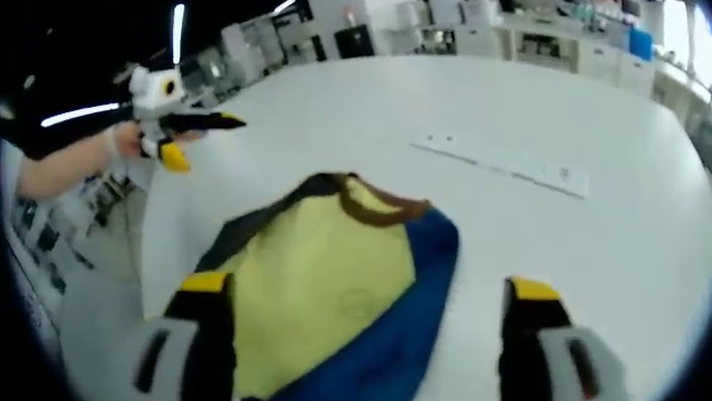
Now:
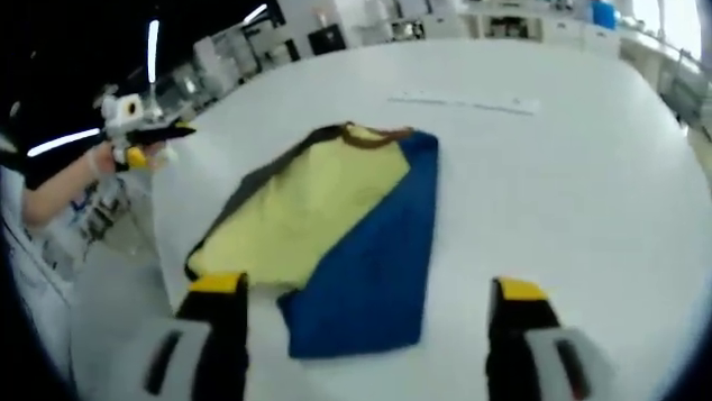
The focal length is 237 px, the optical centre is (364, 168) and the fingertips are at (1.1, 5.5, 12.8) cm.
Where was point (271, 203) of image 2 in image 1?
[248, 271]
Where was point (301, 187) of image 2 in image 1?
[284, 260]
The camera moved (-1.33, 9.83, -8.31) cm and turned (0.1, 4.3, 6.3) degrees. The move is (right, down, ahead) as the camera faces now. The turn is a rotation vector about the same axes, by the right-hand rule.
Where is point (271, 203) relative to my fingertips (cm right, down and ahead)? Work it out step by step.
In image 1: (248, 271)
Lens distortion: too large to triangulate
Estimated depth ~ 32.5 cm
Right of the camera ~ -13.7 cm
Down from the camera ~ 5.1 cm
From the fingertips = (right, down, depth) - fingertips = (-13.7, 5.1, 32.5) - (1.1, 5.5, 12.8) = (-14.8, -0.4, 19.7) cm
Would closing now pinch that exact spot? no
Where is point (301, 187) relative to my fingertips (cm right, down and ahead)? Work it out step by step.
In image 1: (284, 260)
Lens distortion: too large to triangulate
Estimated depth ~ 33.7 cm
Right of the camera ~ -9.2 cm
Down from the camera ~ 2.7 cm
From the fingertips = (right, down, depth) - fingertips = (-9.2, 2.7, 33.7) - (1.1, 5.5, 12.8) = (-10.3, -2.8, 20.9) cm
Would closing now pinch that exact spot? no
